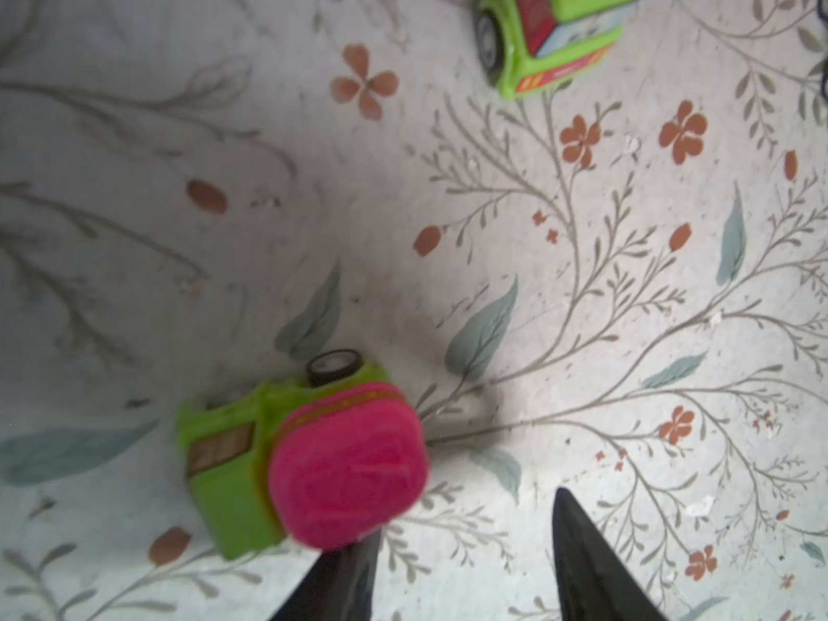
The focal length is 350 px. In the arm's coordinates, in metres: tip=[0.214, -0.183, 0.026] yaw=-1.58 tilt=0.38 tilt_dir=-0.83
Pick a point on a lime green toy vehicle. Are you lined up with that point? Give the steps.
Lime green toy vehicle: pixel (539, 40)
Going straight down, the gripper lands at: (448, 473)
Gap right in the picture ≈ 0.014 m
Gap up in the picture ≈ 0.104 m
Picture right, in the arm's axes = (cos(yaw), sin(yaw)) = (cos(-1.58), sin(-1.58)) = (-0.009, -1.000)
Picture up, in the arm's axes = (-sin(yaw), cos(yaw)) = (1.000, -0.009)
Move = gap right × picture right + gap up × picture up = 0.014 × (-0.009, -1.000) + 0.104 × (1.000, -0.009) = (0.104, -0.015) m
Goal = tip + move = (0.214, -0.183) + (0.104, -0.015) = (0.318, -0.198) m
Length of the move = √(0.104² + (-0.015)²) = 0.105 m
Lined up (within 0.02 m)? 0.105 ≥ 0.02, so no
